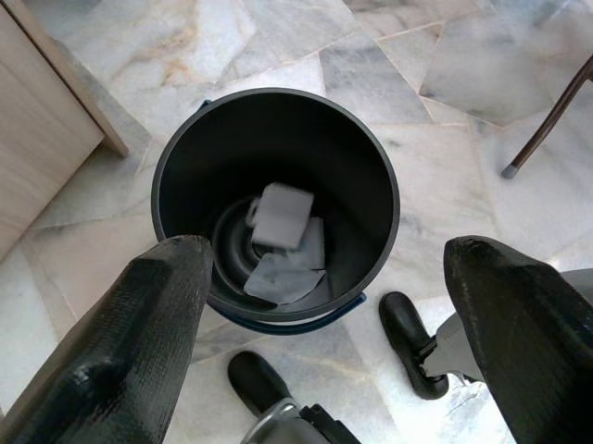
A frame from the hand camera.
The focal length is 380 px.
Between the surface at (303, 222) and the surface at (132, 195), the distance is 0.33m.
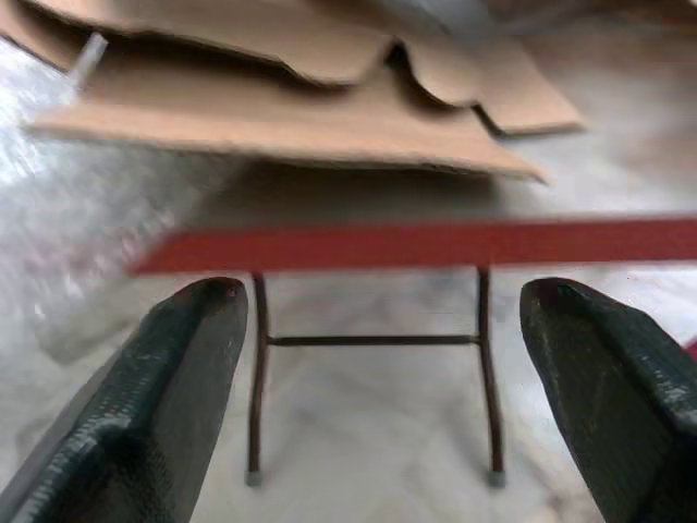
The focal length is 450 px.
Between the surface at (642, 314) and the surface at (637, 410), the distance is 0.02m.
